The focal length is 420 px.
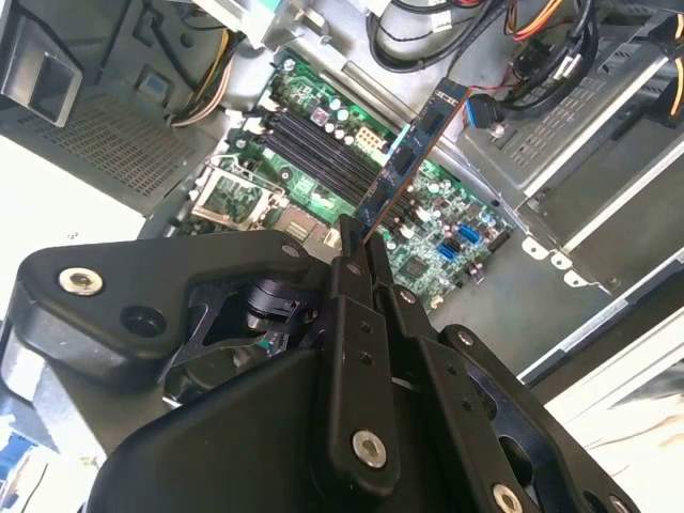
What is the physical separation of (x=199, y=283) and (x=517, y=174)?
21.3 cm

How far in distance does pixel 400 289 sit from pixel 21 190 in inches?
7.98

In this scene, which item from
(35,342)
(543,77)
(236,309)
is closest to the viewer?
(35,342)

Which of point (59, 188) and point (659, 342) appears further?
point (659, 342)

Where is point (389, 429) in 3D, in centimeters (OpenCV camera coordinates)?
(0.8, 2.8, 6.8)

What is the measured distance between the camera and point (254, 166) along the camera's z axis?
0.348 meters

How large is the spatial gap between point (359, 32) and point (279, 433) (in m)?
0.316

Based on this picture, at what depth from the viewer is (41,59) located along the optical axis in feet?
0.599

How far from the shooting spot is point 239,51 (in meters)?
0.317

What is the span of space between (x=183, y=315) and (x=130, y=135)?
0.245m

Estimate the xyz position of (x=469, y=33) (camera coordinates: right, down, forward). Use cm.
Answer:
(8.8, -15.2, 28.7)

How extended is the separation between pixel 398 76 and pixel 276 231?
259mm

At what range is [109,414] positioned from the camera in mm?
63

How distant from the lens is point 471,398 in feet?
0.275

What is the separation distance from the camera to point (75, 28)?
24.9cm

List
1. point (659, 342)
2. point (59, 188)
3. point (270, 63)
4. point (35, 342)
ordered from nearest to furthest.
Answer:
point (35, 342)
point (59, 188)
point (659, 342)
point (270, 63)

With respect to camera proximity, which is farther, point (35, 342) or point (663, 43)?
point (663, 43)

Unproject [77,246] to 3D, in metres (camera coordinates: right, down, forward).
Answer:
(-0.047, -0.002, 0.075)

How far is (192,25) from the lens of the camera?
30.8 centimetres

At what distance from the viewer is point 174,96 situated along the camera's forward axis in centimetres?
33.3

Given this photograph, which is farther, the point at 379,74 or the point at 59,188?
the point at 379,74

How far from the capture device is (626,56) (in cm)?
21.3

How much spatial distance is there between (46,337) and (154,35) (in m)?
0.318
